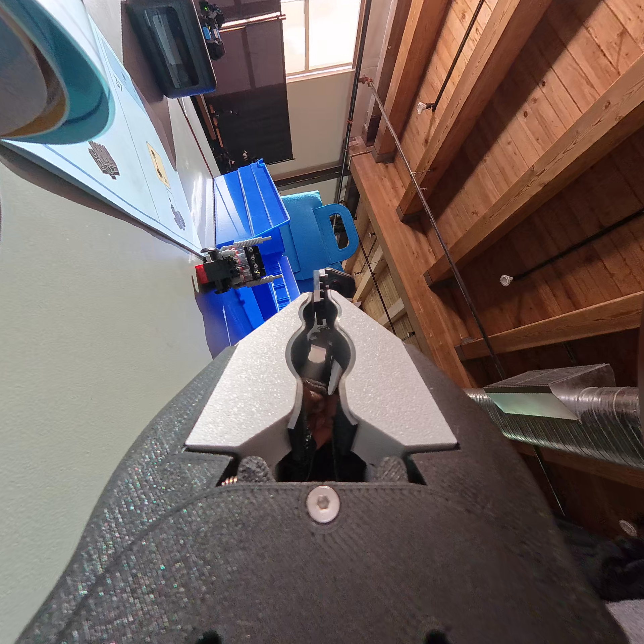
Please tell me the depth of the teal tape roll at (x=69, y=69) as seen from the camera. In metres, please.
about 0.06 metres
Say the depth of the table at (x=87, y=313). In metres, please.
about 0.09 metres
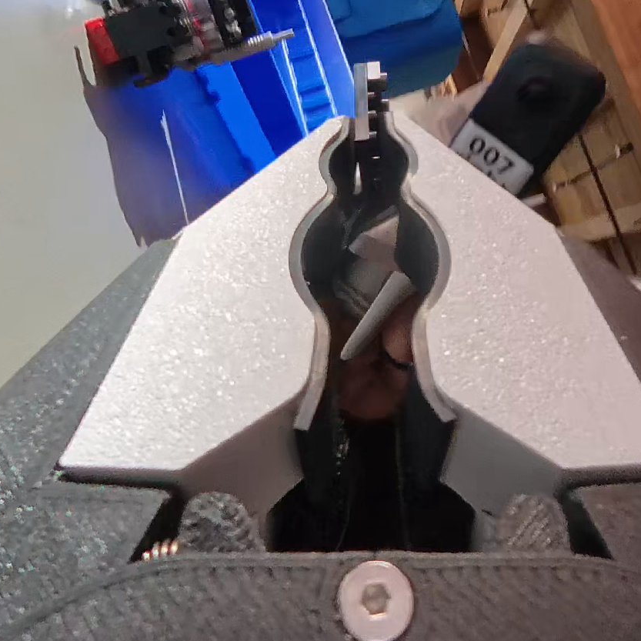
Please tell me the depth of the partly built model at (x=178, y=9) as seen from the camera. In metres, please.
about 0.22 metres
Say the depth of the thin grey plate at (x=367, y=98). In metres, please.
about 0.13 metres
